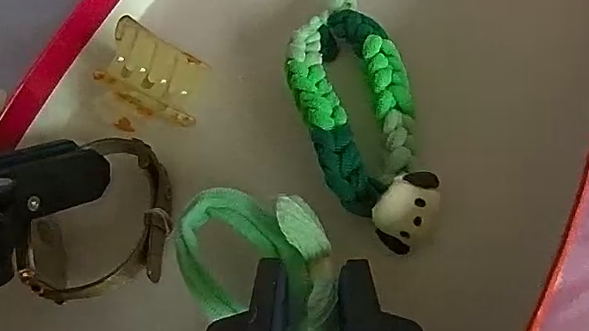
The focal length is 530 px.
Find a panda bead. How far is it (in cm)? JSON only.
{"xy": [404, 213], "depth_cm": 12.6}
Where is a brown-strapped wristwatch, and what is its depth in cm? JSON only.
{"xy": [146, 260], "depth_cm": 16.1}
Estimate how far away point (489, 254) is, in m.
0.125
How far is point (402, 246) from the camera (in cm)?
13.1
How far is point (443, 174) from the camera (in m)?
0.141
